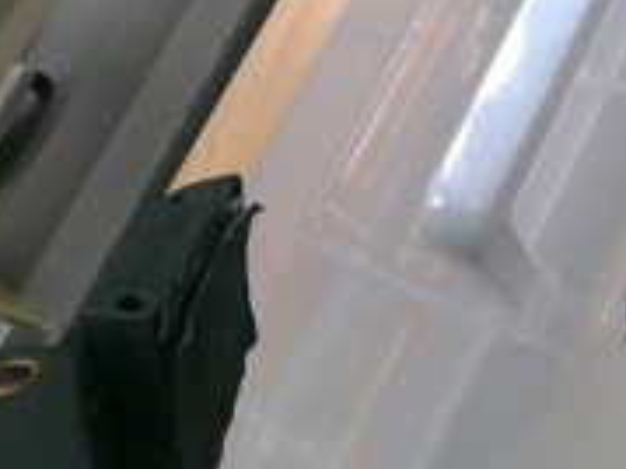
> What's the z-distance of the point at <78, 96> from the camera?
1.85 m.
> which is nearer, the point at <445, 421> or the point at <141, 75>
The point at <445, 421>.
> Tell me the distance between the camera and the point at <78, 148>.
1.76 m.
